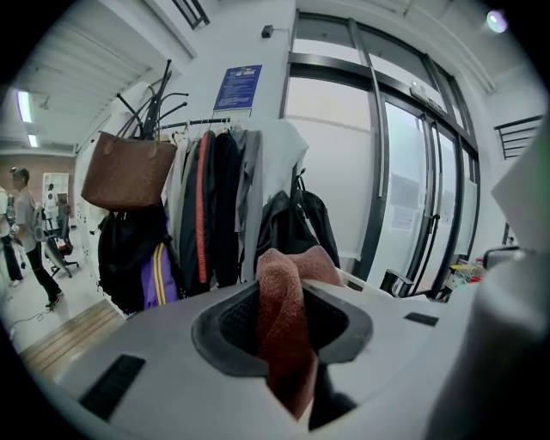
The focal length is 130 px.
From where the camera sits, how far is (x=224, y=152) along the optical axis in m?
0.479

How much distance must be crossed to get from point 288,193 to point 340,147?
0.804 metres

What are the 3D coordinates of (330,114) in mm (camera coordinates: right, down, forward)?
(498, -975, 982)

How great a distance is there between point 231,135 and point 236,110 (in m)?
0.424

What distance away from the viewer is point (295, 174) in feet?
2.119

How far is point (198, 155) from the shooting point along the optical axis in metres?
0.432

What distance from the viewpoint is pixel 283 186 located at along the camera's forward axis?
636mm

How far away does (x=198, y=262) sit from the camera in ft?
1.495

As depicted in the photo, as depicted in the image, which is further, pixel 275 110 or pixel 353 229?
pixel 353 229

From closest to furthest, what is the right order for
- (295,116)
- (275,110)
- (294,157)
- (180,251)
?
1. (180,251)
2. (294,157)
3. (275,110)
4. (295,116)

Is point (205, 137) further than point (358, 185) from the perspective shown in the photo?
No

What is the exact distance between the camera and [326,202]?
1091 mm

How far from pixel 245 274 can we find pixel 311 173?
3.102ft

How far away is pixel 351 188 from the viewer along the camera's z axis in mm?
1052

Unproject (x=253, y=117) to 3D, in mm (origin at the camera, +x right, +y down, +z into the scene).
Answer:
(-159, -655, 711)

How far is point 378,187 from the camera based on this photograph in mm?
943

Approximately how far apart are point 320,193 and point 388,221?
28.99 inches
